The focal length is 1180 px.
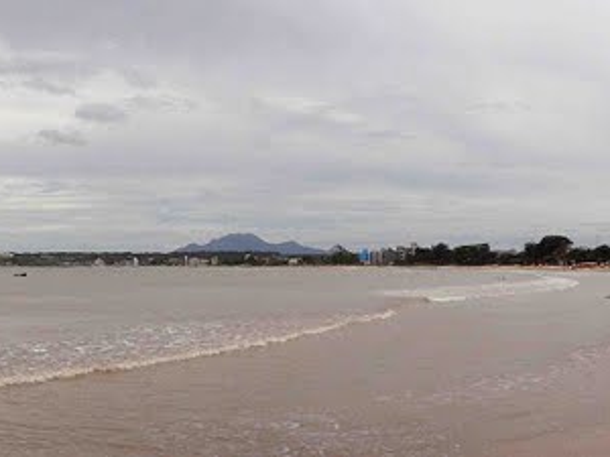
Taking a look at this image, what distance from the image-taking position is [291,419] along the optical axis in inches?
515

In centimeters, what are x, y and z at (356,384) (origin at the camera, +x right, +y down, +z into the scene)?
(71, 220, 1664)

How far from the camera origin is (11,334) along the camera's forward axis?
1201 inches

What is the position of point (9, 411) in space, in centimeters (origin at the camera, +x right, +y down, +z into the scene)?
(-350, 216, 1370)

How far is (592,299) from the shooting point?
5571 cm

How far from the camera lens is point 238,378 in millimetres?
17442

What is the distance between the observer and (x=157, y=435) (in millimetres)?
11884

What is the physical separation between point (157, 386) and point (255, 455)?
5899mm

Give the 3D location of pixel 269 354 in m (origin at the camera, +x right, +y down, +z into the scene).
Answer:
(-0.68, 2.36, 22.05)

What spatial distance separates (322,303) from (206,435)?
1670 inches

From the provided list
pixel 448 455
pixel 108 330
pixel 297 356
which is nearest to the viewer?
pixel 448 455

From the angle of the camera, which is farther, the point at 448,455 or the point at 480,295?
the point at 480,295

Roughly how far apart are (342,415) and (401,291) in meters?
64.6

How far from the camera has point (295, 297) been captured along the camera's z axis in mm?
64499

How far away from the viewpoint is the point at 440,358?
69.4 ft

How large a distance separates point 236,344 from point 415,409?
11344mm

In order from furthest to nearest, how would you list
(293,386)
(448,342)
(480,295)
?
(480,295), (448,342), (293,386)

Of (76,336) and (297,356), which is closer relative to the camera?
(297,356)

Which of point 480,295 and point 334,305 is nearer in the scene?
point 334,305

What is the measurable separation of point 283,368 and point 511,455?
890 cm

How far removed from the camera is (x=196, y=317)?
3887cm

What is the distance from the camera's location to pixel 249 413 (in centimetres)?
1359

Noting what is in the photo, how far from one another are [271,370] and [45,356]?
5724 mm
